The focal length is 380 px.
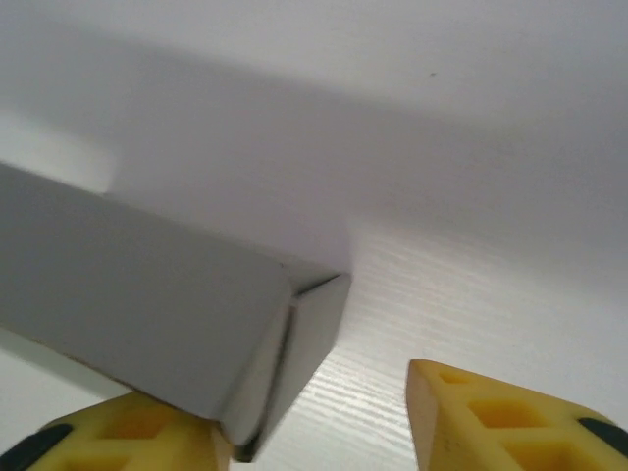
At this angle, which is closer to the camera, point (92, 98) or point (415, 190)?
point (415, 190)

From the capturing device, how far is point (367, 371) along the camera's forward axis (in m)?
0.186

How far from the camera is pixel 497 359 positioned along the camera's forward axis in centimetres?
17.2

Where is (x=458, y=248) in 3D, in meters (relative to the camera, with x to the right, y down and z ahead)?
(0.065, 0.006, 0.175)

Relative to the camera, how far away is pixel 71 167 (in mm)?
222

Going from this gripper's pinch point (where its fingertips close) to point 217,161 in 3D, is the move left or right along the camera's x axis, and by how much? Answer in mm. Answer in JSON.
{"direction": "left", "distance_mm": 53}

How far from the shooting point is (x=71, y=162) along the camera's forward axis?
0.222 m

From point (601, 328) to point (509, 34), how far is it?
134mm

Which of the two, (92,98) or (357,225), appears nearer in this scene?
(357,225)

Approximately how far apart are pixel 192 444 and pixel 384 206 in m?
0.138

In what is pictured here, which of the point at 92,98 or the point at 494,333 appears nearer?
the point at 494,333

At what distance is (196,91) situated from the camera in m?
0.203

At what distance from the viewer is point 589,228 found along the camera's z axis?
163 millimetres

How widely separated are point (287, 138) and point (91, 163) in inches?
4.66

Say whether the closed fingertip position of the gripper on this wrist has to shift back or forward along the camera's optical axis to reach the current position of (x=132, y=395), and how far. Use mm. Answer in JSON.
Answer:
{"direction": "back", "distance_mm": 20}

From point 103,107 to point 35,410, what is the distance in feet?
0.618

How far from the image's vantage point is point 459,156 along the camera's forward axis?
174mm

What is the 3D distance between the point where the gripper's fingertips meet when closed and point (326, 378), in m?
0.103

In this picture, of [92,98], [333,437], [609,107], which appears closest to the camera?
[609,107]

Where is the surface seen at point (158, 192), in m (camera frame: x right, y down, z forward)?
(-0.086, -0.023, 0.209)

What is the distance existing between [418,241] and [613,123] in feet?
0.310

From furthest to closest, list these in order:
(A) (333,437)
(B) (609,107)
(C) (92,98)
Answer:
(C) (92,98)
(A) (333,437)
(B) (609,107)

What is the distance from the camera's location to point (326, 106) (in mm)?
187

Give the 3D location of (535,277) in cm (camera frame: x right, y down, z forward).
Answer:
(9.7, 1.9, 16.8)

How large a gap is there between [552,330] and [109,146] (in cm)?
24.5

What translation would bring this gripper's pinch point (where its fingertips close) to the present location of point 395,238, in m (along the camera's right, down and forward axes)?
(0.037, -0.034, 0.088)

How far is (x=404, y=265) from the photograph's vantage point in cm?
18.0
